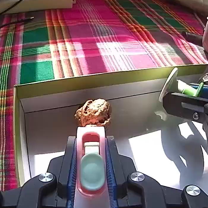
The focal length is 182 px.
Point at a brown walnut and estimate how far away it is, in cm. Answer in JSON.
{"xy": [93, 113], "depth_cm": 13.3}
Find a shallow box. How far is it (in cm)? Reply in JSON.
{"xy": [92, 79], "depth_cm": 14.9}
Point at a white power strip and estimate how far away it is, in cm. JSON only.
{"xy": [47, 0], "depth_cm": 29.0}
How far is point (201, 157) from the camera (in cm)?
14.1
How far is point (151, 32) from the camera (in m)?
0.278
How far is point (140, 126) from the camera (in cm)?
15.8
